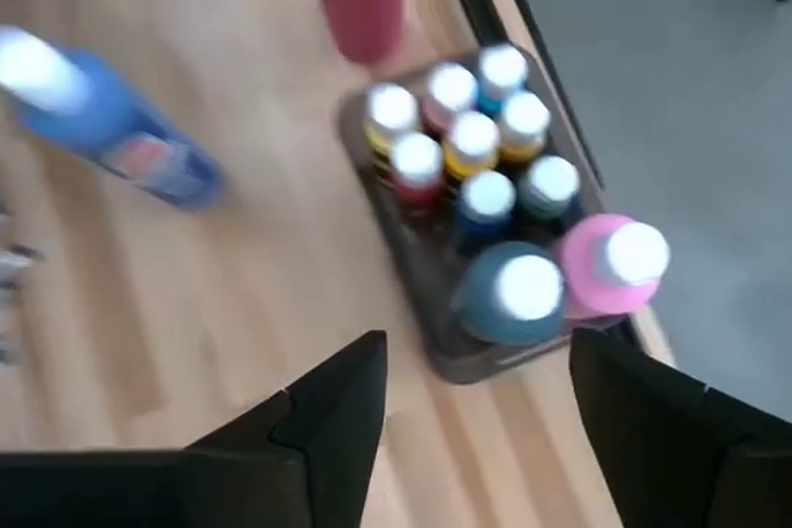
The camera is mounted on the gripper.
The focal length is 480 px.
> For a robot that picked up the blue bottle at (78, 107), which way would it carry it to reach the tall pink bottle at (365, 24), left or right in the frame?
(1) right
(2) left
(1)
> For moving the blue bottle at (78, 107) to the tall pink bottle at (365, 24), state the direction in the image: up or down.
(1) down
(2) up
(2)
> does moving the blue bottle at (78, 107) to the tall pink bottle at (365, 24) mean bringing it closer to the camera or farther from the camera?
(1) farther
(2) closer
(1)
